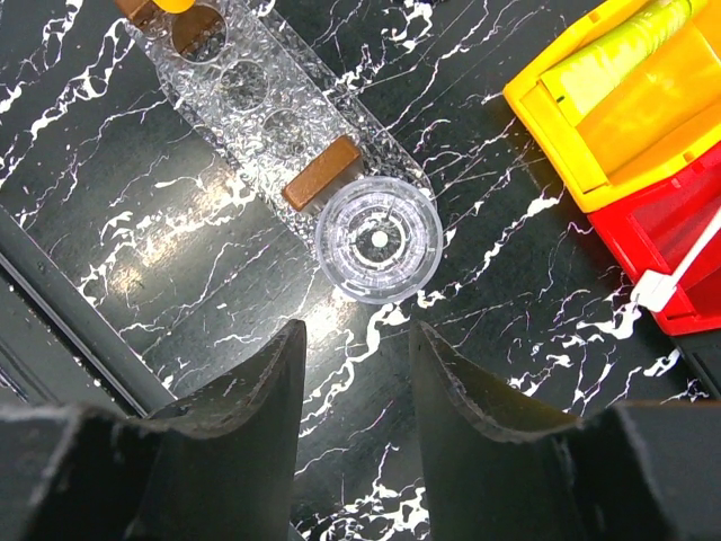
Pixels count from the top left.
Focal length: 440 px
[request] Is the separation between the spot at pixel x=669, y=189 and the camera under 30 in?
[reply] yep
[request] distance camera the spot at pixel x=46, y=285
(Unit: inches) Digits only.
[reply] 15.5
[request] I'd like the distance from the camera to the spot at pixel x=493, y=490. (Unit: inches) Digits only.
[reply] 2.4
